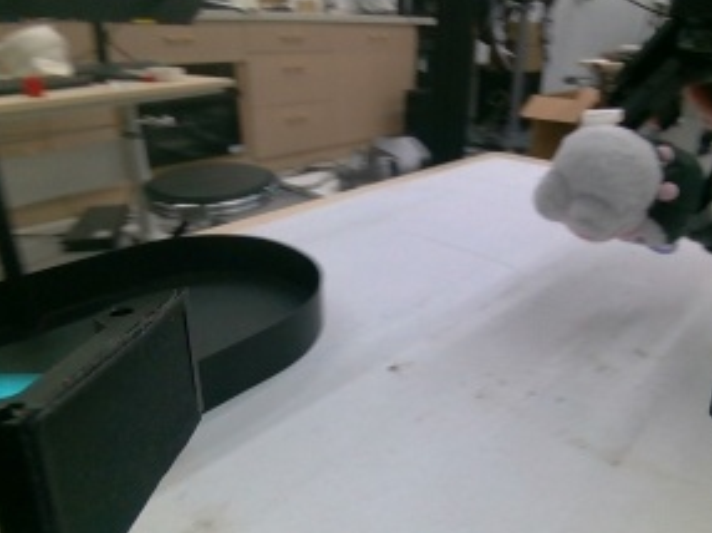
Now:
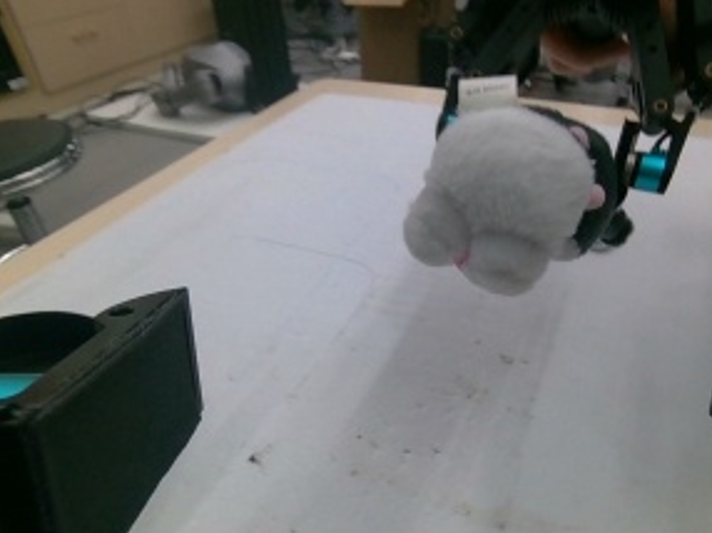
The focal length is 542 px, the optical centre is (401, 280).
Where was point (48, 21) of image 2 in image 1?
[272, 104]
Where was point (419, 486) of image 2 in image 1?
[538, 418]
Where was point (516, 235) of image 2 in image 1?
moved
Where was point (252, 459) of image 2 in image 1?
[392, 368]
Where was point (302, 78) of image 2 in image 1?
hidden
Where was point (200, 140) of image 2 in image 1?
hidden
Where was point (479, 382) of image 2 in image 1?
[609, 362]
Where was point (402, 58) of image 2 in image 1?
hidden
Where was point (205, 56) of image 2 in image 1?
[389, 145]
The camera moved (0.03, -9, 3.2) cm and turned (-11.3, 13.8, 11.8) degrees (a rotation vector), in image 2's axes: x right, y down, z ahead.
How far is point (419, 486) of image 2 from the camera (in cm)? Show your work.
In image 1: (538, 418)
Lens distortion: small
With the camera's turn undone = (538, 418) rotated by (11.3, -13.8, -11.8) degrees = (416, 290)
Shift in y = 290 − 486 = -196 px
Pixels from centre = 290 − 280 = 10 px
Depth = (focal length × move down − pixels from centre × move ahead) / shift = (542 × (-9) − 10 × 3.2) / (-196) = (-4878 − 32) / (-196) = -4910 / (-196) = 25.1 cm
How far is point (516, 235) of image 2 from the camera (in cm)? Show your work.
In image 1: it moved, so can't triangulate
Depth by eye ≈ 15.5 cm
